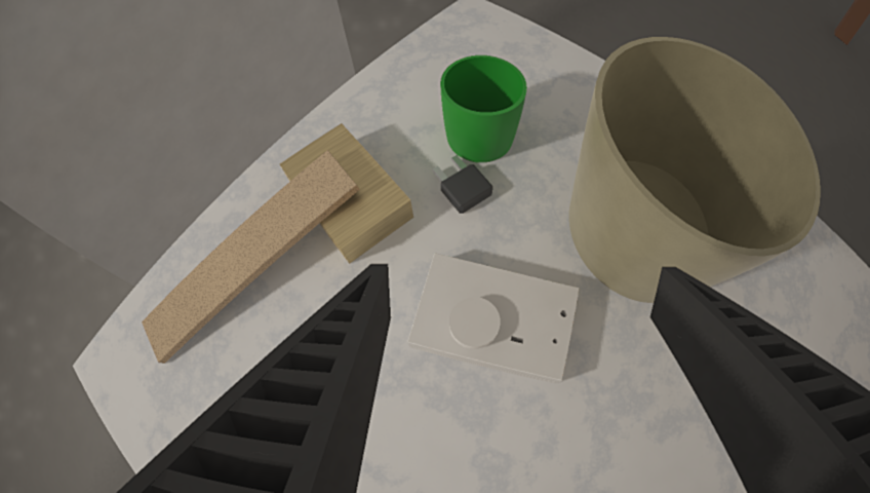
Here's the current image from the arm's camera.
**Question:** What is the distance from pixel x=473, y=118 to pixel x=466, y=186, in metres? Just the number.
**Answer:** 0.064

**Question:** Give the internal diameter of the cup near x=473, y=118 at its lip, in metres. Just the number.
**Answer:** 0.070

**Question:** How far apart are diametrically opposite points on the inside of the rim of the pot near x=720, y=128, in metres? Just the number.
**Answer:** 0.177

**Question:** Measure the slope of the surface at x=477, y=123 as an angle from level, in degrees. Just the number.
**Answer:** 89

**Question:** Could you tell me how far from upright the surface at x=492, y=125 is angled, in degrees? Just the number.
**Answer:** 1

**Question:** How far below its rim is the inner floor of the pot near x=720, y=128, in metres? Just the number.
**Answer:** 0.148

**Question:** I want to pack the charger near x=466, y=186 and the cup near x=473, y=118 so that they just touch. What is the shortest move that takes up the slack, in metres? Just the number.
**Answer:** 0.004

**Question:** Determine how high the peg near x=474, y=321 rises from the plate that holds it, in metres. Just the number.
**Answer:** 0.010

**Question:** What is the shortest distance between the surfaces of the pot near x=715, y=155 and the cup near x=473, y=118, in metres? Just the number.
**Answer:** 0.061

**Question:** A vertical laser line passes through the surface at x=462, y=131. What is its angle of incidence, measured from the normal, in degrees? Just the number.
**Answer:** 87

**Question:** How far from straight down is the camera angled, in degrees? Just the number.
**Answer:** 24

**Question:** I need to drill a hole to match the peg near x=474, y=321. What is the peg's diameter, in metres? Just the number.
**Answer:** 0.038

